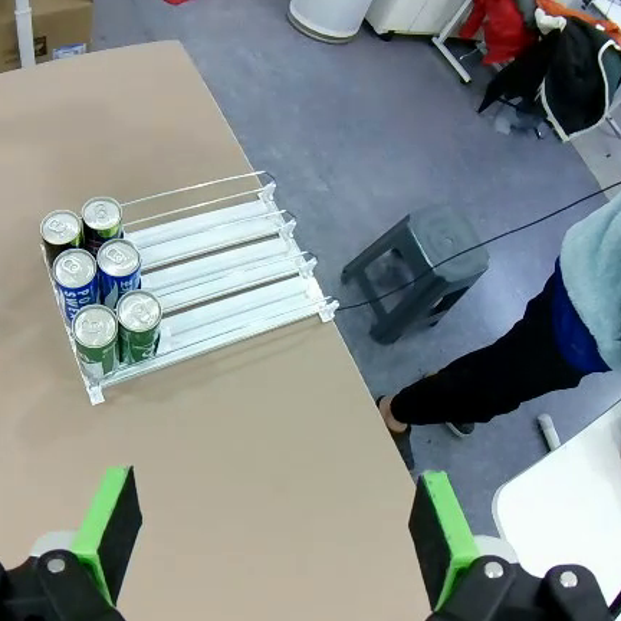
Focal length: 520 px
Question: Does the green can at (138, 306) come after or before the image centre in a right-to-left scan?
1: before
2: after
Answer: 2

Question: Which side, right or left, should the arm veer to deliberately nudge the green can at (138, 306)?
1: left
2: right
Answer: 1

